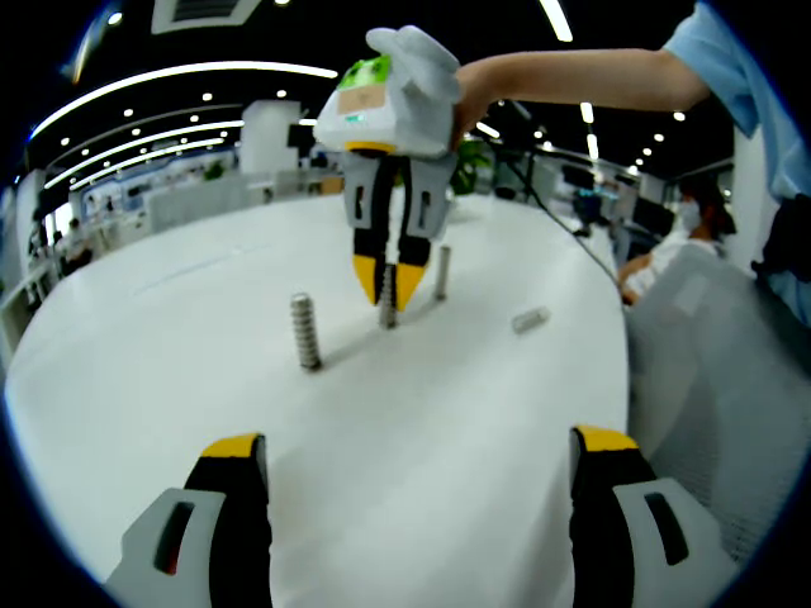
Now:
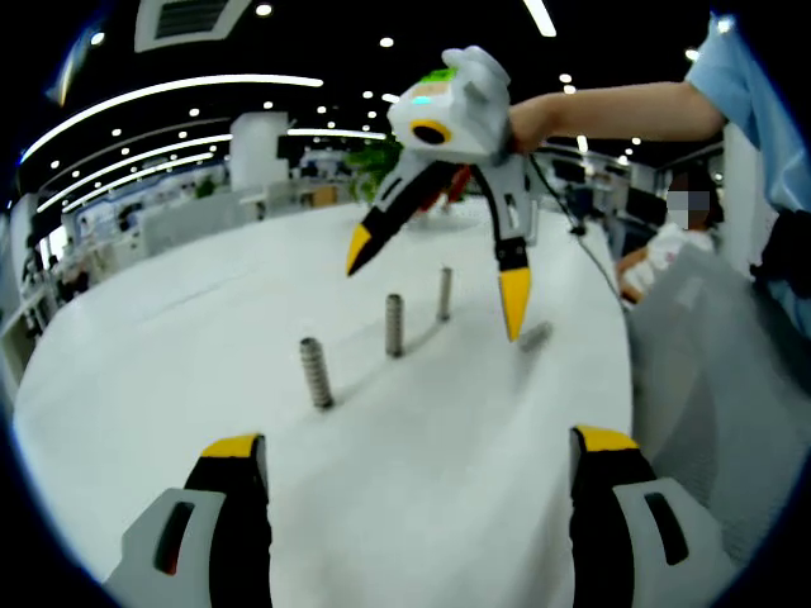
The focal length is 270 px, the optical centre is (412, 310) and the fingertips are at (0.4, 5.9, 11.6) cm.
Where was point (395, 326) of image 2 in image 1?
[390, 299]
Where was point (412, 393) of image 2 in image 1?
[402, 362]
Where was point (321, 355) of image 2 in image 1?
[312, 311]
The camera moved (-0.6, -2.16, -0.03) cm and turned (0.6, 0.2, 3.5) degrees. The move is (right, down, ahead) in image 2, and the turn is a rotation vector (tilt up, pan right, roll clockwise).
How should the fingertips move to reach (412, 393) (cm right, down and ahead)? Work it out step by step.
In image 1: (402, 362)
Lens distortion: small
Corrected for the turn = (402, 362) rotated by (-0.6, -0.2, -3.5) degrees = (404, 365)
Parallax in y = 365 - 393 = -28 px
Pixels from centre = 365 - 310 = 55 px
Depth = (focal length * move down - pixels from centre * move ahead) / parallax = (270 * (-2.16) - 55 * (-0.03)) / (-28) = (-583.2 - (-1.65)) / (-28) = -581.55 / (-28) = 20.8 cm
Right of the camera ≈ 0.0 cm
Down from the camera ≈ 6.6 cm
Offset = (right, down, depth) - fingertips = (0.0, 6.6, 20.8) - (0.4, 5.9, 11.6) = (-0.4, 0.7, 9.2) cm
Is that point where the fingertips would close? no
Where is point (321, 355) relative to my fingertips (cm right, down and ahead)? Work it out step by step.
In image 1: (312, 311)
Lens distortion: small
Corrected for the turn = (312, 311) rotated by (-0.6, -0.2, -3.5) degrees = (311, 320)
Parallax in y = 320 - 355 = -35 px
Pixels from centre = 320 - 310 = 10 px
Depth = (focal length * move down - pixels from centre * move ahead) / parallax = (270 * (-2.16) - 10 * (-0.03)) / (-35) = (-583.2 - (-0.3)) / (-35) = -582.9 / (-35) = 16.7 cm
Right of the camera ≈ -6.0 cm
Down from the camera ≈ 2.9 cm
Offset = (right, down, depth) - fingertips = (-6.0, 2.9, 16.7) - (0.4, 5.9, 11.6) = (-6.4, -3.0, 5.1) cm
Is that point where the fingertips would close? no
